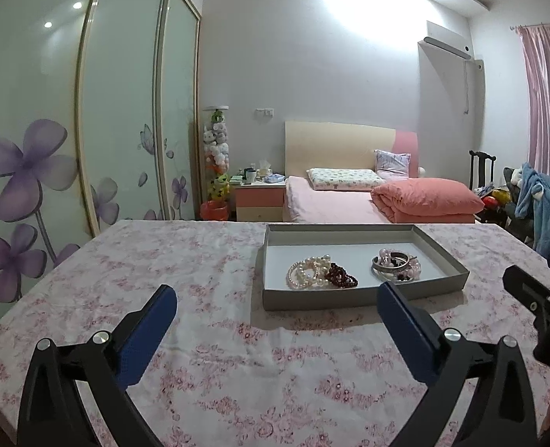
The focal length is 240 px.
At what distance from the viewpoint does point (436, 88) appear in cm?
205.0

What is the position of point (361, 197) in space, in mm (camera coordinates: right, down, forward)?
(686, -206, 1815)

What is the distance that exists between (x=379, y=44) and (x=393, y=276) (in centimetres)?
272.3

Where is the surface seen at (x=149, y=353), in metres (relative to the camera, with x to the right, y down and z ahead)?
(-0.050, 0.052, 0.076)

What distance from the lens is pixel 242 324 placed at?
272 millimetres

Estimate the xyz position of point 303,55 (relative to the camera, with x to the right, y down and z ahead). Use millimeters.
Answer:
(287, -1694, 1983)

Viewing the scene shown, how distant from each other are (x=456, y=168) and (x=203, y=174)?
308.4 cm

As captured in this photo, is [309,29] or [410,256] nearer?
[410,256]

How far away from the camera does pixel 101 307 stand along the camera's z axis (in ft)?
0.874

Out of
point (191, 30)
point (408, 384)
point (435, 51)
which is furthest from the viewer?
point (435, 51)

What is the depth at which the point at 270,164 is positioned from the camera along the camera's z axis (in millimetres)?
2389

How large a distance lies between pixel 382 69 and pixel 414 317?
2.797 meters

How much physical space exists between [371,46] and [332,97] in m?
0.821

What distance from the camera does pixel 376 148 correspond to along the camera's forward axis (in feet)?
7.403

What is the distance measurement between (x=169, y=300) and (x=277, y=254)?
0.335 meters

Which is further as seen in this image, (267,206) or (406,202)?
(267,206)

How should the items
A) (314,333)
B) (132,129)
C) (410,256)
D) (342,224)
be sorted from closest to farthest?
1. (314,333)
2. (410,256)
3. (342,224)
4. (132,129)

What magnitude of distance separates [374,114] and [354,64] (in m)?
0.590

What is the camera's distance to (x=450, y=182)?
1333 mm

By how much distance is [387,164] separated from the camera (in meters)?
2.199

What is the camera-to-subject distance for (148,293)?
1.026ft

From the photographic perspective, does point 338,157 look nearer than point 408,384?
No

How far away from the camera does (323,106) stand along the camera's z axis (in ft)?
7.157
